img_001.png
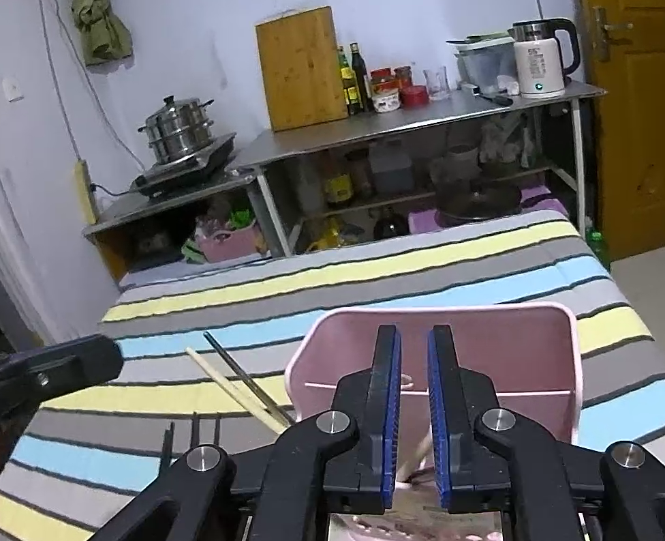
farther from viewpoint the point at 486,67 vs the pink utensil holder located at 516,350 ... The point at 486,67.
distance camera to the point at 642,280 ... 4.1 feet.
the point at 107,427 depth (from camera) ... 1.4 feet.
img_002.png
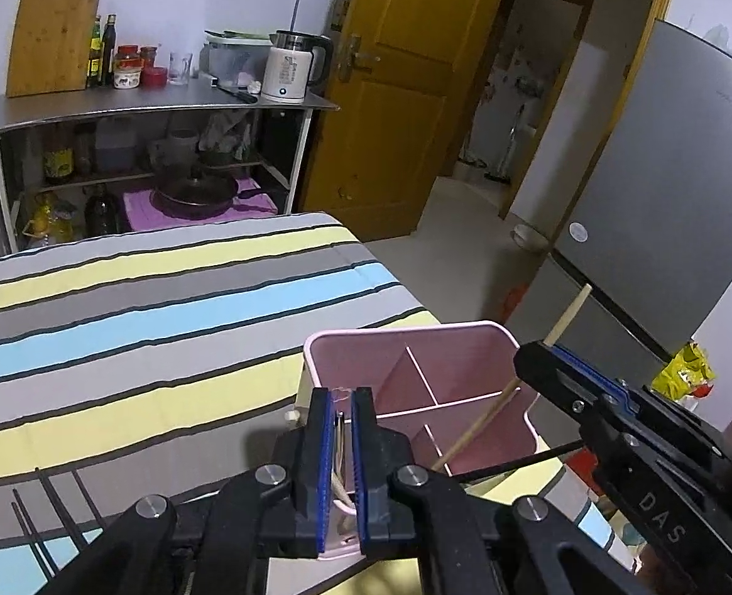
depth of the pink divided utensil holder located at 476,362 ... 0.9 feet.
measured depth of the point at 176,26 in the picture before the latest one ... 4.7 feet.
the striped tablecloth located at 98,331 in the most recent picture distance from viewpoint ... 1.0 feet.
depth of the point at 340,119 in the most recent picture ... 4.5 feet.
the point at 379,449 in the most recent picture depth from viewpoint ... 0.3 feet.
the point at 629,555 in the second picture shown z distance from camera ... 0.9 feet.
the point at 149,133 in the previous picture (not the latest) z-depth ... 4.5 feet.
